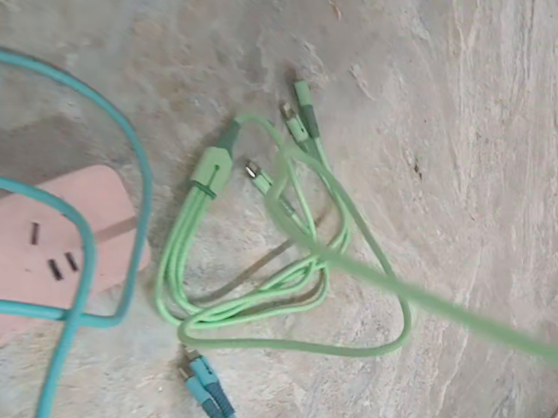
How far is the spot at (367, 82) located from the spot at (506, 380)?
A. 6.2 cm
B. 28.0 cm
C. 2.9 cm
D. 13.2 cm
B
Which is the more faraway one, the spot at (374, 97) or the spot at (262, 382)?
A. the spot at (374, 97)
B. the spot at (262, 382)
A
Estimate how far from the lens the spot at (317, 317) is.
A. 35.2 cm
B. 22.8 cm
A
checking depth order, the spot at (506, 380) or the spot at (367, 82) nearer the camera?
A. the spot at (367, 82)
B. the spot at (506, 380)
A
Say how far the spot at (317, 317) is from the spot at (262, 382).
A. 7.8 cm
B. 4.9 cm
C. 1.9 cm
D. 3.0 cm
B
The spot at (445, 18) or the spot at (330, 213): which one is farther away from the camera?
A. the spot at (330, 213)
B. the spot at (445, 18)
B
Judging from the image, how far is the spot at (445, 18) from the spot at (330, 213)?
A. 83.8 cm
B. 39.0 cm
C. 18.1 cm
C
